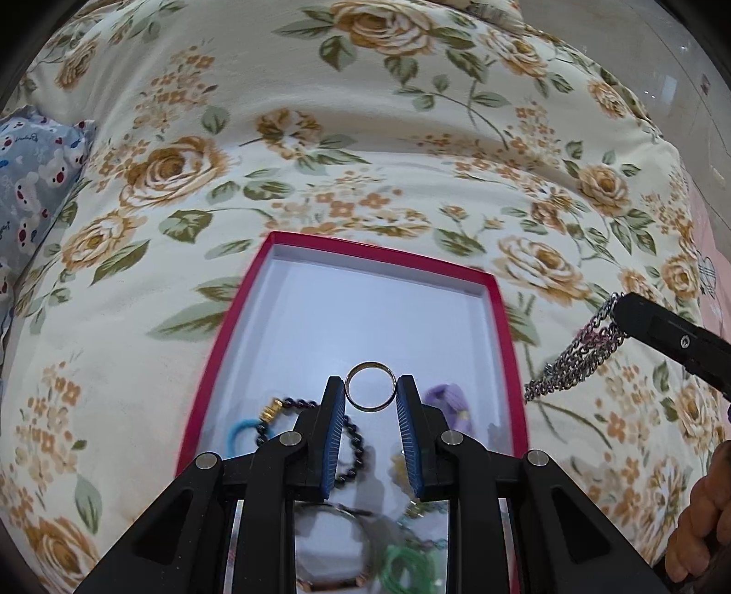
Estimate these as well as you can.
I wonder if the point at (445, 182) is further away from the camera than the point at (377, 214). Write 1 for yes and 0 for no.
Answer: 1
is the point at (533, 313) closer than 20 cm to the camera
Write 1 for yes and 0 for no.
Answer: 0
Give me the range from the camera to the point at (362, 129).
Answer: 38.7 cm.
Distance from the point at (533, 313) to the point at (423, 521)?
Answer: 23.0 cm.
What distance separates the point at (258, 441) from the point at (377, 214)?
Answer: 27.2 cm.
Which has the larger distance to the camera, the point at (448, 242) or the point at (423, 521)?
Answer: The point at (448, 242).
